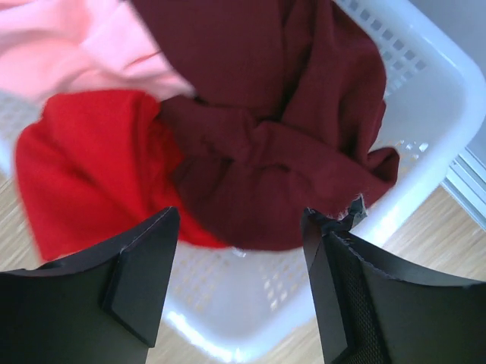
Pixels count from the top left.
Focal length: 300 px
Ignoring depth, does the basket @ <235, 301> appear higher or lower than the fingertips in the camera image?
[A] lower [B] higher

[A]

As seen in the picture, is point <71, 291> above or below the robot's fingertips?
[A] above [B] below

[B]

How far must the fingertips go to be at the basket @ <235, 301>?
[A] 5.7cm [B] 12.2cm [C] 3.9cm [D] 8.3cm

[B]

